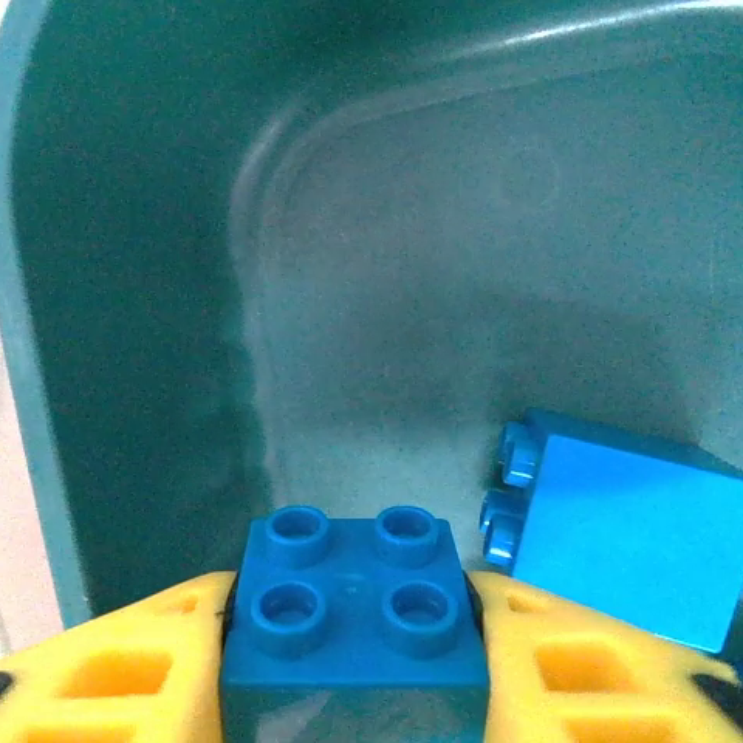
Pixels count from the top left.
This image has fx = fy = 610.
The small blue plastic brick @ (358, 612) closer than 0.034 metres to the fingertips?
Yes
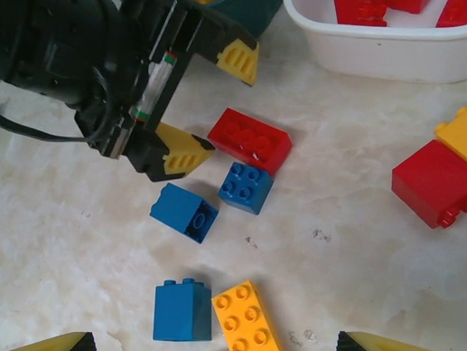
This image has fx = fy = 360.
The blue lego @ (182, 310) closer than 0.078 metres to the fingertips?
No
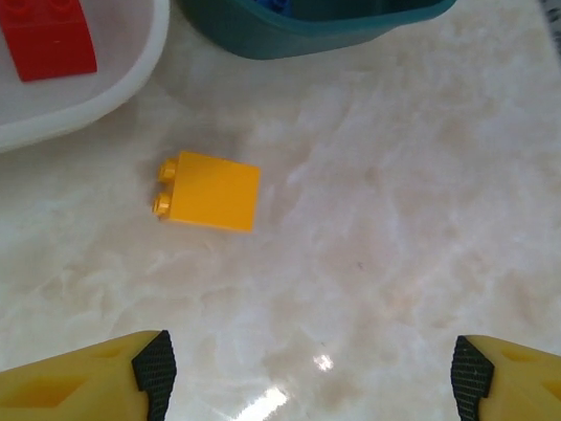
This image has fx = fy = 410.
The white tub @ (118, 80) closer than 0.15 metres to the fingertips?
Yes
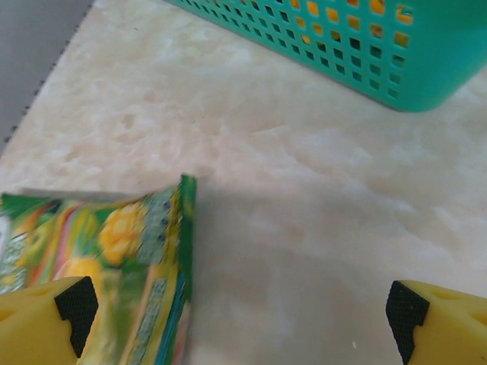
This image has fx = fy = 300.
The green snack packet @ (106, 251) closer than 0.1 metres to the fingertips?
Yes
